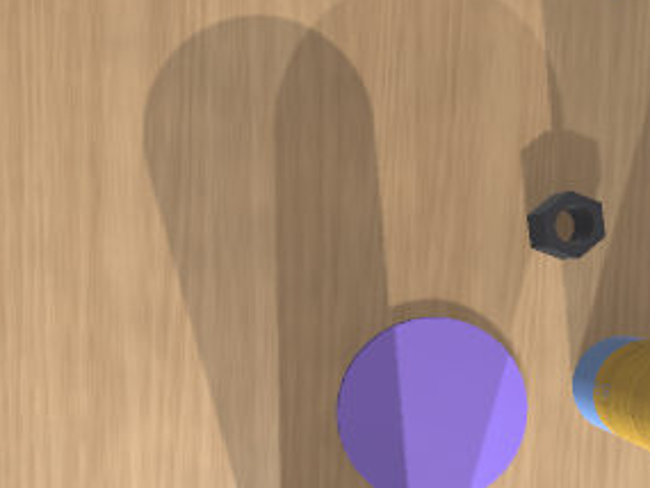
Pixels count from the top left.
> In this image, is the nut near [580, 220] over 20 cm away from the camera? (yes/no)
Yes.
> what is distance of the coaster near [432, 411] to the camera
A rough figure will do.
24 cm.
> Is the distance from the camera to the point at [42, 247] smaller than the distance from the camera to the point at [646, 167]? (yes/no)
Yes.
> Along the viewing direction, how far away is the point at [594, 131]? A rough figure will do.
26 cm.
